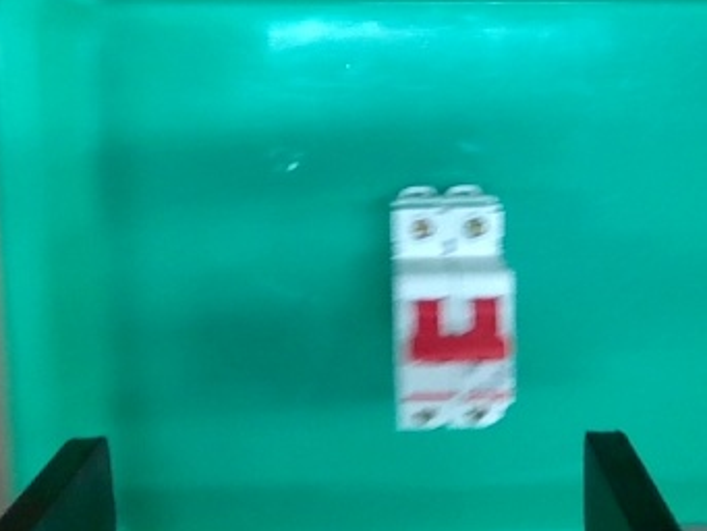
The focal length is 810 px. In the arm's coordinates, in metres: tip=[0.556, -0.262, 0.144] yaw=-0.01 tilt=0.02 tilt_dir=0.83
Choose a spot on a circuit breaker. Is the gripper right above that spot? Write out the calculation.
Circuit breaker: pixel (453, 337)
Going straight down, the gripper lands at: (364, 271)
Gap right in the picture: about 0.029 m
Gap up in the picture: about -0.005 m
Picture right, in the arm's axes = (cos(yaw), sin(yaw)) = (cos(-0.01), sin(-0.01)) = (1.000, -0.010)
Picture up, in the arm's axes = (-sin(yaw), cos(yaw)) = (0.010, 1.000)
Move = gap right * picture right + gap up * picture up = 0.029 * (1.000, -0.010) + (-0.005) * (0.010, 1.000) = (0.029, -0.005) m
Target = tip + move = (0.556, -0.262) + (0.029, -0.005) = (0.585, -0.267) m
Length of the move = sqrt(0.029^2 + (-0.005)^2) = 0.029 m
Lined up (within 0.02 m)? 0.029 >= 0.02, so no
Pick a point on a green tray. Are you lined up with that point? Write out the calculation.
Green tray: pixel (46, 276)
Going straight down, the gripper lands at: (364, 271)
Gap right in the picture: about -0.113 m
Gap up in the picture: about 0.005 m
Picture right, in the arm's axes = (cos(yaw), sin(yaw)) = (cos(-0.01), sin(-0.01)) = (1.000, -0.010)
Picture up, in the arm's axes = (-sin(yaw), cos(yaw)) = (0.010, 1.000)
Move = gap right * picture right + gap up * picture up = -0.113 * (1.000, -0.010) + 0.005 * (0.010, 1.000) = (-0.113, 0.006) m
Target = tip + move = (0.556, -0.262) + (-0.113, 0.006) = (0.443, -0.256) m
Length of the move = sqrt((-0.113)^2 + 0.006^2) = 0.113 m
Lined up (within 0.02 m)? 0.113 >= 0.02, so no
